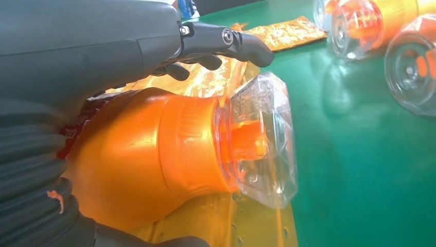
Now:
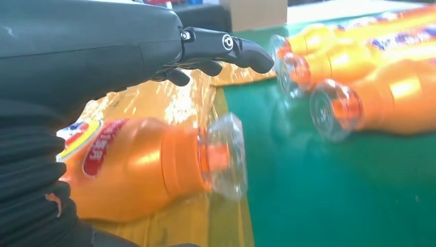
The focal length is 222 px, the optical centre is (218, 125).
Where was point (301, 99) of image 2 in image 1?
[366, 59]
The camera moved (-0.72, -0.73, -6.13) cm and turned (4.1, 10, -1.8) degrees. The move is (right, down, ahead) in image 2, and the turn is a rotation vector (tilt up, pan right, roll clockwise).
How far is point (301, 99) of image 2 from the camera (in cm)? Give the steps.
Same point in image 1: (366, 59)
Lens distortion: small
Corrected for the turn = (366, 59) rotated by (-4.1, -10, 1.8) degrees = (315, 85)
Disparity in x = 315 - 301 = 14 px
Pixels from centre = 315 - 218 = 97 px
Depth = (focal length * move right - pixels from centre * move ahead) / disparity = (222 * (-0.72) - 97 * (-6.13)) / 14 = (-159.84 - (-594.61)) / 14 = 434.77 / 14 = 31.1 cm
